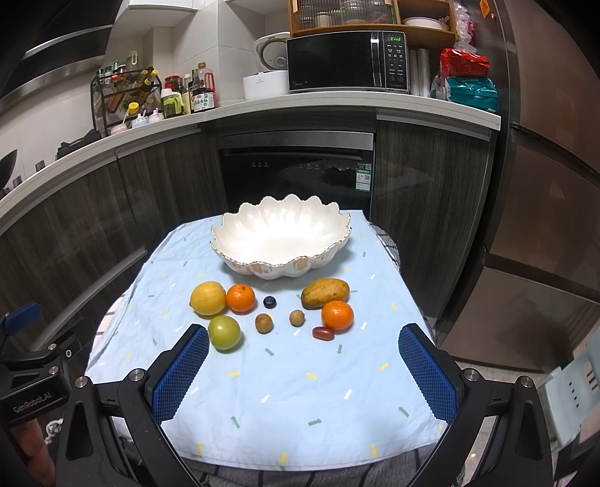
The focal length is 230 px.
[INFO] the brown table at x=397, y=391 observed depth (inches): brown table not found
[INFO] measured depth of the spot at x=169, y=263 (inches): 18.6
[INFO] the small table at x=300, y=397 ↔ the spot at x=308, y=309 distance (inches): 5.8
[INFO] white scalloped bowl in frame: Y
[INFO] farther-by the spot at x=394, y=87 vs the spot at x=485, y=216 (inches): 3.1
